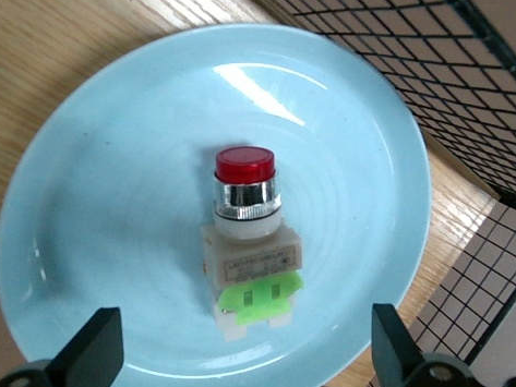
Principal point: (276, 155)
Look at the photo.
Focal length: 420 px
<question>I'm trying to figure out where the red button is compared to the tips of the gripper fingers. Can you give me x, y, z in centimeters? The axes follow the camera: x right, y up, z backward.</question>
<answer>(-0.2, 2.8, -0.4)</answer>
